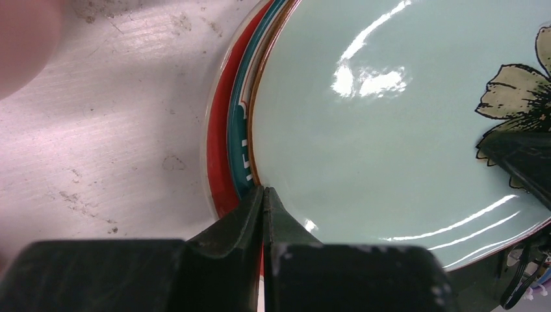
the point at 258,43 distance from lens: 0.125 m.
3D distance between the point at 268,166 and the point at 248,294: 0.073 m.
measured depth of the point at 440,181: 0.173 m.
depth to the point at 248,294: 0.087 m.
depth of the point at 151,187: 0.155 m.
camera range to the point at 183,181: 0.161 m.
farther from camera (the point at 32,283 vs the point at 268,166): The point at 268,166.
